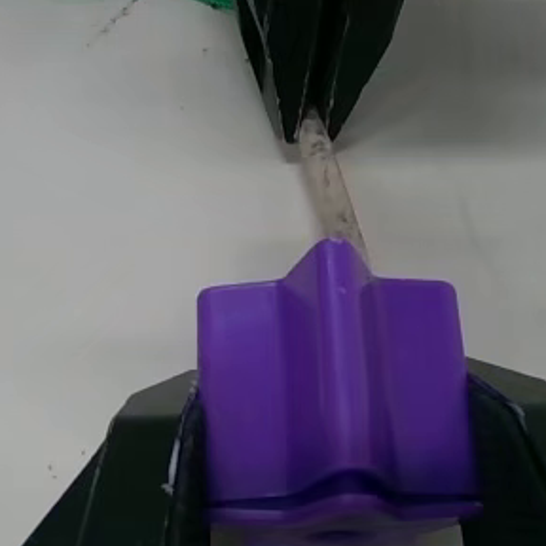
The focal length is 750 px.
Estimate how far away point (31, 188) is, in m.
0.124
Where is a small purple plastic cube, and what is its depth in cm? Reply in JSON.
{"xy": [336, 397], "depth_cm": 7.6}
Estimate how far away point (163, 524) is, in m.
0.064
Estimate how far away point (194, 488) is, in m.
0.076
